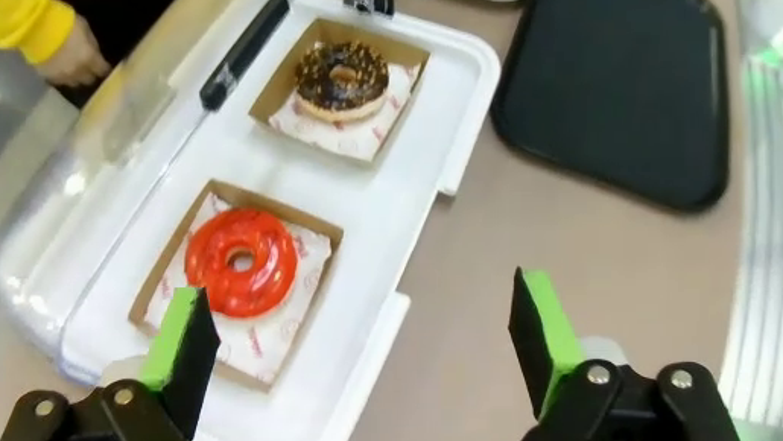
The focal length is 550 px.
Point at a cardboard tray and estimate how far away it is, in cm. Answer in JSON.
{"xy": [321, 32], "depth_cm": 57.5}
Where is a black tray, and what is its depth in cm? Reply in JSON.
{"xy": [611, 93], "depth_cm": 52.8}
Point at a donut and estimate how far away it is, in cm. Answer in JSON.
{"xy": [250, 234], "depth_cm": 43.6}
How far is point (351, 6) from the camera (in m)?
0.577
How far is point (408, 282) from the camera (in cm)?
44.7
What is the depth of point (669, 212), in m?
0.456
